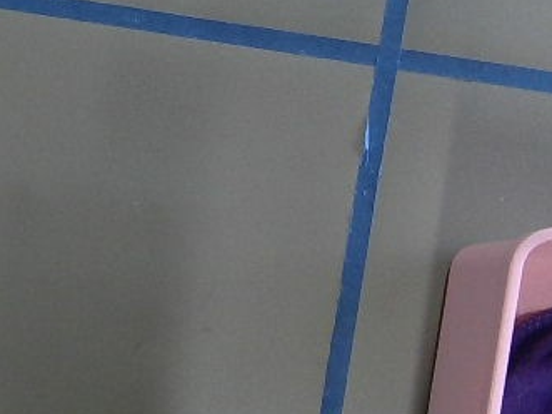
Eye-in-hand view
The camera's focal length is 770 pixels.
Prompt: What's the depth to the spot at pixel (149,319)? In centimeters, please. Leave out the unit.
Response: 36.0

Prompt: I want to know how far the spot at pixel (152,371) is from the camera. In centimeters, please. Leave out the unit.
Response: 36.0

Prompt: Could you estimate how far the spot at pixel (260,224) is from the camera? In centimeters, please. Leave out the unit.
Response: 36.3

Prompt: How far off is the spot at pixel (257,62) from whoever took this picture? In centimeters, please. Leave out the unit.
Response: 36.4

